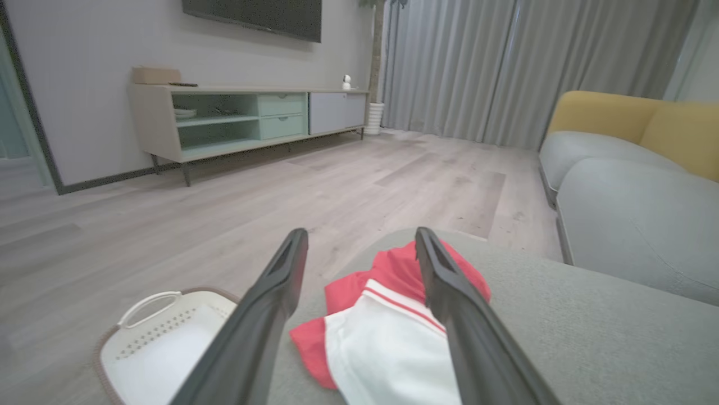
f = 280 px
The garment at (388, 332) and the low TV stand at (241, 117) are 1.79 meters apart.
From the viewpoint of this photo, the garment at (388, 332) is 0.21 meters away.
The low TV stand at (241, 117) sits 1.68 meters from the camera.
In camera coordinates, point (346, 235) has a depth of 1.14 meters.
Point (587, 307) has a depth from the camera of 0.29 meters.
From the lens, point (440, 46) is about 3.29 meters away.
The straight-line distance between point (587, 307) and point (483, 172) is 2.04 meters.
From where the picture was taken, point (338, 100) is about 2.39 meters away.
